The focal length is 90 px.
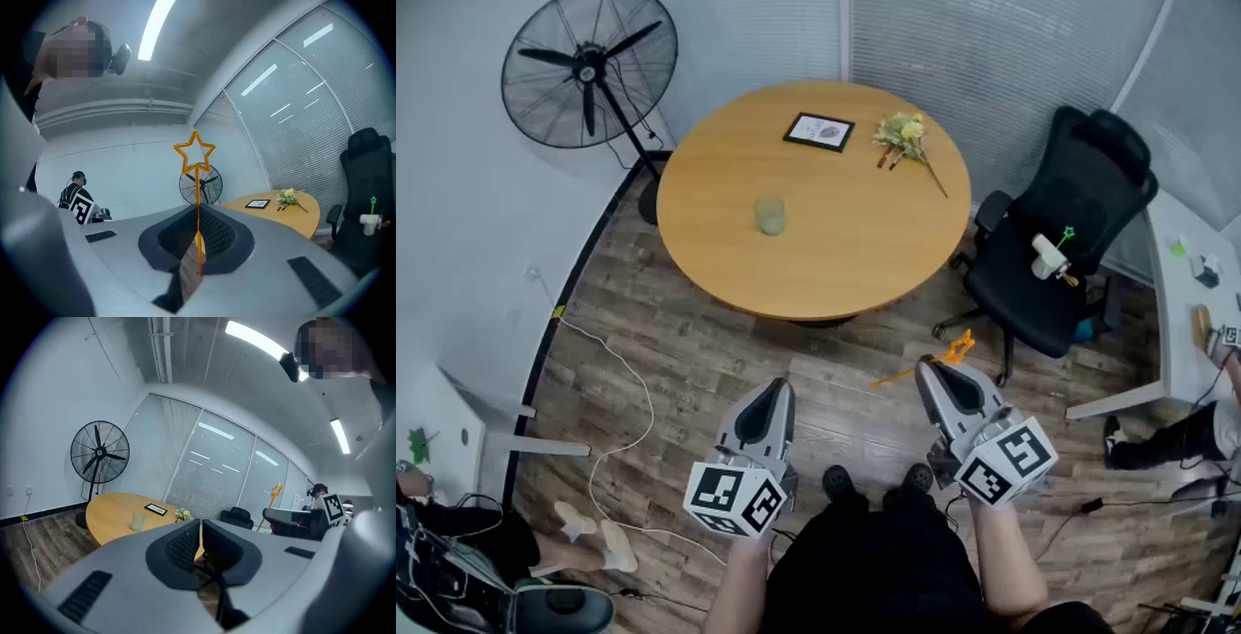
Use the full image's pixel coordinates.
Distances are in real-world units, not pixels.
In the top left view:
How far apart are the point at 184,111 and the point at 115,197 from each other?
2.252 metres

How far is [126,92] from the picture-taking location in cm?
160.1

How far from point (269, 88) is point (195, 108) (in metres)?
1.574

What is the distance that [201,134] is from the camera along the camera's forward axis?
6.669ft

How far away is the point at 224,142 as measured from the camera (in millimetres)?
1545

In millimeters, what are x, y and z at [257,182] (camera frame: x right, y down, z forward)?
(804, 363, 1135)

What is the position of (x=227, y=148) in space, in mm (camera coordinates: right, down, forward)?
(480, -127, 1509)

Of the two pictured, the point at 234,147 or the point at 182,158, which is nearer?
the point at 234,147

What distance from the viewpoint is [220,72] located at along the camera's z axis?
51.55 inches

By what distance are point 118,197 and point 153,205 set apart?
640 millimetres

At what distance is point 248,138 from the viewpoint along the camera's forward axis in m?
1.171

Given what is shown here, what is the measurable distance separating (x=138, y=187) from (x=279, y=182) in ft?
6.903

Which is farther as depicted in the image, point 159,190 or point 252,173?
point 159,190

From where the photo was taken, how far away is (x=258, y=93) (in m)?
0.931

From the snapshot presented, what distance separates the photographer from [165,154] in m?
1.906

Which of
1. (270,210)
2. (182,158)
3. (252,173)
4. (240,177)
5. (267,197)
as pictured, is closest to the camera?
(270,210)

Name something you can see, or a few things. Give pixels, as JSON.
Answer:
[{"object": "orange star stick", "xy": [197, 162]}]

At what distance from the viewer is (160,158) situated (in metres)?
1.822
